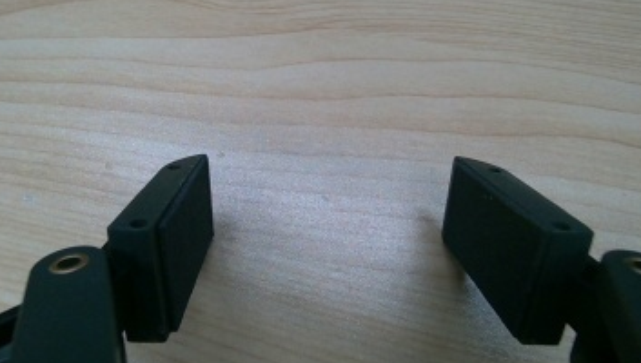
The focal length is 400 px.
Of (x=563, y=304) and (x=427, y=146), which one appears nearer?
(x=563, y=304)

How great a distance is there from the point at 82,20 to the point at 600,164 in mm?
183

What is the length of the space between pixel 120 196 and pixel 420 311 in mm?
87

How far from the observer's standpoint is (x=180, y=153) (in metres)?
0.117

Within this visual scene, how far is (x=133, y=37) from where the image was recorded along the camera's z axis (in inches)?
5.39

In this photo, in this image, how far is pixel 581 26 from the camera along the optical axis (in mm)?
154

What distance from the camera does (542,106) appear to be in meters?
0.135

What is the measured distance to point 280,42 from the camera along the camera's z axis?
140 millimetres

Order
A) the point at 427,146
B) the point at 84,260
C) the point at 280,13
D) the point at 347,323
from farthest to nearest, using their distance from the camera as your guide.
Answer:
the point at 280,13, the point at 427,146, the point at 347,323, the point at 84,260

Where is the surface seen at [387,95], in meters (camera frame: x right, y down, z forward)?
(0.022, -0.029, 0.133)

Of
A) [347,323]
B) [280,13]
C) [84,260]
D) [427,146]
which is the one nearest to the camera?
[84,260]

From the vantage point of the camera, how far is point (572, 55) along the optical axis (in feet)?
0.480

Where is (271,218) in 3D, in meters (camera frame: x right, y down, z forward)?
(-0.014, 0.010, 0.110)

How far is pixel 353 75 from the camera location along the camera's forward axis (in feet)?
0.444

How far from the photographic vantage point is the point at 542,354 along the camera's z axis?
0.099 metres

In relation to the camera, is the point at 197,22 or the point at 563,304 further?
the point at 197,22

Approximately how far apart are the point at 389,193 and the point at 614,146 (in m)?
0.076

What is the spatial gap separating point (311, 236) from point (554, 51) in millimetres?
114

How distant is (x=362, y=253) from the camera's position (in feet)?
0.353

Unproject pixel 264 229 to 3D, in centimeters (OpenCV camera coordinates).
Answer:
(-1.6, 1.3, 10.9)

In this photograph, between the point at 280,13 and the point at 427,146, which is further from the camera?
the point at 280,13
